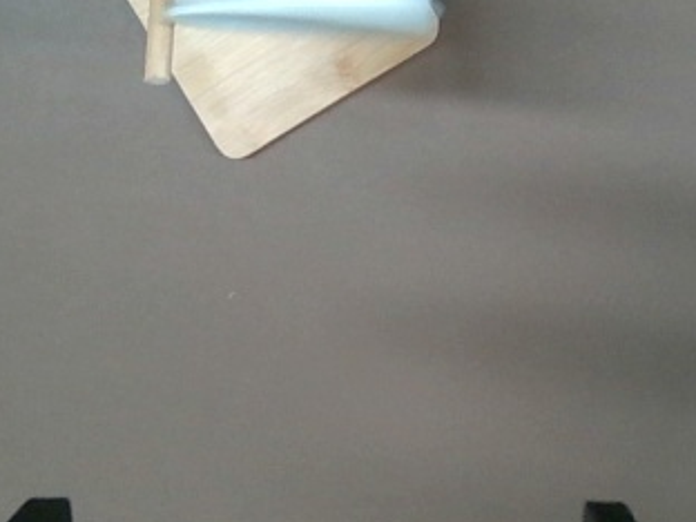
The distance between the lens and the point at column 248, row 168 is five hundred sixty-two millimetres.
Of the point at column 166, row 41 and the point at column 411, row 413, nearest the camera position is the point at column 166, row 41.
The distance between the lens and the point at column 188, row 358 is five hundred eighty-seven millimetres.
